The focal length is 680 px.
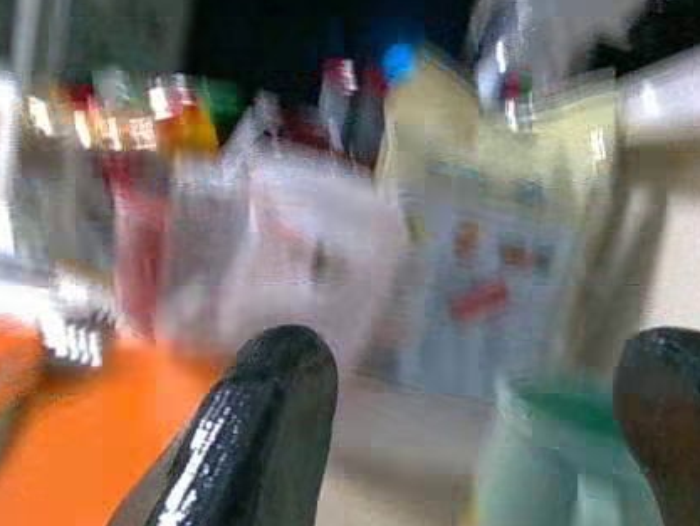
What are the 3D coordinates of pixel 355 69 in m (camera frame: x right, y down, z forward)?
(0.006, -0.179, 0.651)

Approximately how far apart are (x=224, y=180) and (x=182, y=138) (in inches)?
7.00

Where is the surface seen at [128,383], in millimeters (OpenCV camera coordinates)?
(-113, 63, 363)

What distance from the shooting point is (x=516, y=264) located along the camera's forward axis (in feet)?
1.400

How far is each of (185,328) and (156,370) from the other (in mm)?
27

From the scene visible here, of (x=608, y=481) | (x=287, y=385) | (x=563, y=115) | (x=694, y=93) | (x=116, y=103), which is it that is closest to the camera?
(x=287, y=385)

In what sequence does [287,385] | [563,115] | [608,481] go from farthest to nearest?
[563,115], [608,481], [287,385]

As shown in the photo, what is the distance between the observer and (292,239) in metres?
0.364

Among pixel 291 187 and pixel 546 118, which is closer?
pixel 291 187

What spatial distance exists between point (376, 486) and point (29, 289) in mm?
322

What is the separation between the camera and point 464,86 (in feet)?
1.517

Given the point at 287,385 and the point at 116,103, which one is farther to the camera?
the point at 116,103

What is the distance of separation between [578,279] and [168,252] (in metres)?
0.250

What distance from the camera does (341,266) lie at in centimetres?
37.0

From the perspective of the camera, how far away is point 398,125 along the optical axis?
1.456ft

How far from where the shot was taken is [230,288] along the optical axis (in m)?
0.371

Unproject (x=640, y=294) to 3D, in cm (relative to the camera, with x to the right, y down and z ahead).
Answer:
(17.9, 1.9, 40.7)

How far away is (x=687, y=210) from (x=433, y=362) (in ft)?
0.616

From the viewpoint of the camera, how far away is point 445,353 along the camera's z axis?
1.497 feet

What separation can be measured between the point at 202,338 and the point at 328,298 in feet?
0.242

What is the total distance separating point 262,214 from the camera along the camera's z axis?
0.360m

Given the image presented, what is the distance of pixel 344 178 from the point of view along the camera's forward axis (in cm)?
37.8

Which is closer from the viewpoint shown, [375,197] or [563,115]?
[375,197]
